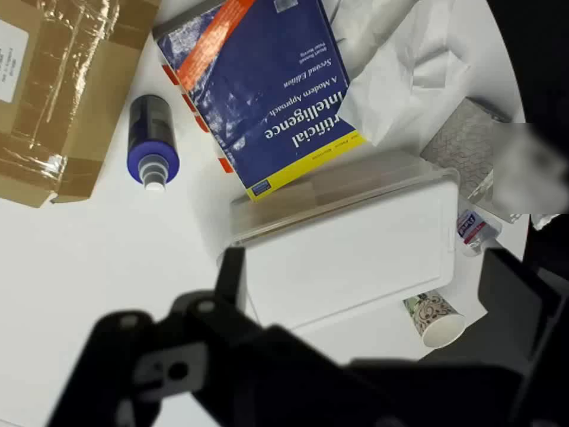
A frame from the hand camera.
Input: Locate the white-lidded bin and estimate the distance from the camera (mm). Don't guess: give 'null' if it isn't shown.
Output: 348,252, 592 millimeters
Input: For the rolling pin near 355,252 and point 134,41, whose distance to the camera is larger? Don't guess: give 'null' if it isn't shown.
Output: null
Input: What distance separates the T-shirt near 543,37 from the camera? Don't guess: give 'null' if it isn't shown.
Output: null
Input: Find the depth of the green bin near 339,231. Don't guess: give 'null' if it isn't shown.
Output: null
